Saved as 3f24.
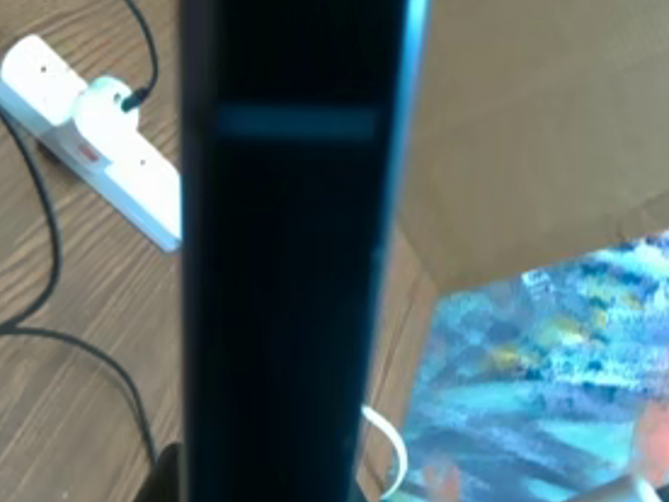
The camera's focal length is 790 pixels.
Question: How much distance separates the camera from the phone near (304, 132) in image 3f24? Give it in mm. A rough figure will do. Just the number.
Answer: 45

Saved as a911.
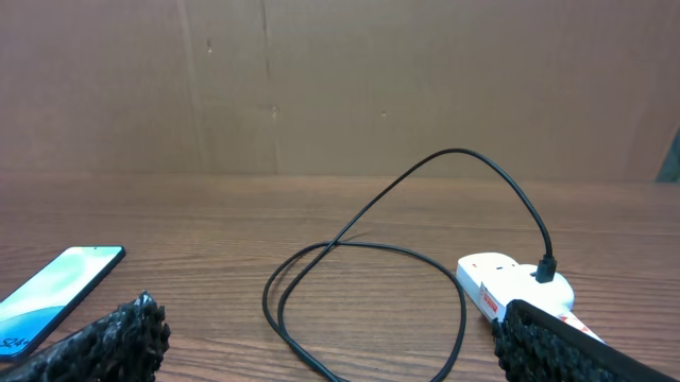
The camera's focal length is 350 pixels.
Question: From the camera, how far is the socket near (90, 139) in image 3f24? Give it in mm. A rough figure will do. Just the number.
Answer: 540

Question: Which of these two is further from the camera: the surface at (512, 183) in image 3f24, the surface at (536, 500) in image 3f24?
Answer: surface at (536, 500) in image 3f24

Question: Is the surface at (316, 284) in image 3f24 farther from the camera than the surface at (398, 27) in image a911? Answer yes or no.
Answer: No

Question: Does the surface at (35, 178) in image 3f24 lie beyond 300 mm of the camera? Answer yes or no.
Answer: Yes

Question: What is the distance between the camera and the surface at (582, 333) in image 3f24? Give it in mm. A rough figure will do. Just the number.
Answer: 1077

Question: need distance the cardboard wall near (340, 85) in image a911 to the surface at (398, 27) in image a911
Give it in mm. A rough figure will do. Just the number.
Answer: 127

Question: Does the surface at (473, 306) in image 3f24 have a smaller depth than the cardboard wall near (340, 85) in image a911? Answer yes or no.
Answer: No

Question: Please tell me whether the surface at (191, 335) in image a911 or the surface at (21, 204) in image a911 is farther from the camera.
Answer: surface at (21, 204) in image a911

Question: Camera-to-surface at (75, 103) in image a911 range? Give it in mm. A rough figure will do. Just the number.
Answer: 639

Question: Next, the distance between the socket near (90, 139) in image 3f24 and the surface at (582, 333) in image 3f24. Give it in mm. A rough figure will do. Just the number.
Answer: 748

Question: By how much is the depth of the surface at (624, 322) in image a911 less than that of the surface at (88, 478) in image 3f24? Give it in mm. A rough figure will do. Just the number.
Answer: 195

